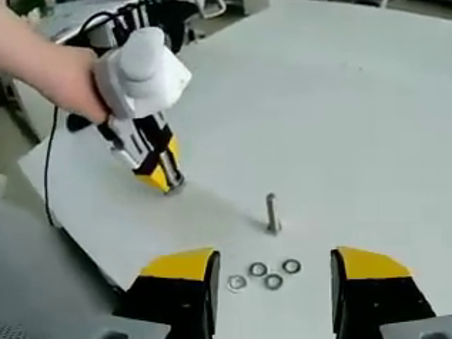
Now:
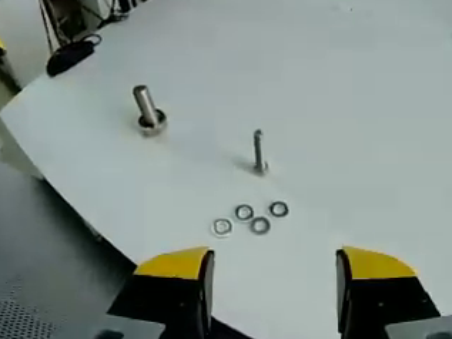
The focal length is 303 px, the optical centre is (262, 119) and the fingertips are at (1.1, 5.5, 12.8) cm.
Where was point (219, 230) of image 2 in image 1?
[235, 286]
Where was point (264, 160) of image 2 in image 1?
[277, 220]
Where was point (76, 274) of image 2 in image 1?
[91, 314]
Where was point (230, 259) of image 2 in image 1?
[243, 313]
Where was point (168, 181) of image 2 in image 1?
[185, 238]
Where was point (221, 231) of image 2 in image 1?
[236, 286]
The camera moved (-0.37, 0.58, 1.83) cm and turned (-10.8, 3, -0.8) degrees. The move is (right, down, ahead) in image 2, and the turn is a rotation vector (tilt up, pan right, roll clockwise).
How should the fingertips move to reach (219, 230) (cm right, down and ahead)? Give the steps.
Match in image 1: (235, 286)
Lens distortion: too large to triangulate
Estimated depth ≈ 27.2 cm
Right of the camera ≈ -4.1 cm
Down from the camera ≈ 10.6 cm
Offset = (right, down, depth) − fingertips = (-4.1, 10.6, 27.2) − (1.1, 5.5, 12.8) = (-5.2, 5.1, 14.4) cm
Would closing now pinch that exact spot? no
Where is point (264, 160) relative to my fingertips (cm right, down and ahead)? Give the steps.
Match in image 1: (277, 220)
Lens distortion: small
Without the rotation = (277, 220) rotated by (10.8, -3, 0.8) degrees = (260, 160)
Shift in x = 260 − 264 = -4 px, too small to triangulate
Estimated depth ≈ 30.7 cm
Right of the camera = (x − centre x) × depth / focal length = (264 − 262) × 30.7 / 303 = 0.2 cm
Down from the camera = (y − centre y) × depth / focal length = (160 − 119) × 30.7 / 303 = 4.2 cm
Offset = (right, down, depth) − fingertips = (0.2, 4.2, 30.7) − (1.1, 5.5, 12.8) = (-0.9, -1.3, 17.9) cm
Would closing now pinch that exact spot? no
